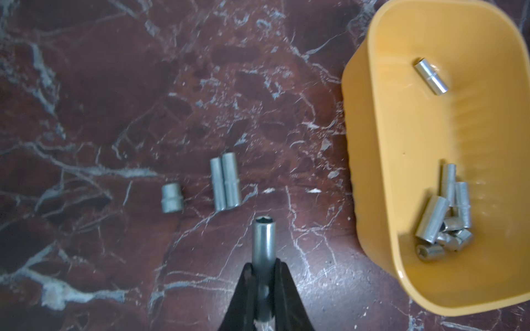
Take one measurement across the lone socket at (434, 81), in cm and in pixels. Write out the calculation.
Real size ~ 4.8 cm
Endpoints: (418, 60), (444, 93)
Size in pixels = sqrt((444 - 418)**2 + (93 - 60)**2) = 42 px
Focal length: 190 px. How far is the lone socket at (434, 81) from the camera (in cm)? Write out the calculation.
Depth = focal length * real size / size in pixels = 190 * 4.8 / 42 = 21.7 cm
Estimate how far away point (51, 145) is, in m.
0.17
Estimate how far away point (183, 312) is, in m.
0.17
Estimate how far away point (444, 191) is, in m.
0.21
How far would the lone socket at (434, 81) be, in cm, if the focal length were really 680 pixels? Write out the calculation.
Depth = focal length * real size / size in pixels = 680 * 4.8 / 42 = 77.7 cm
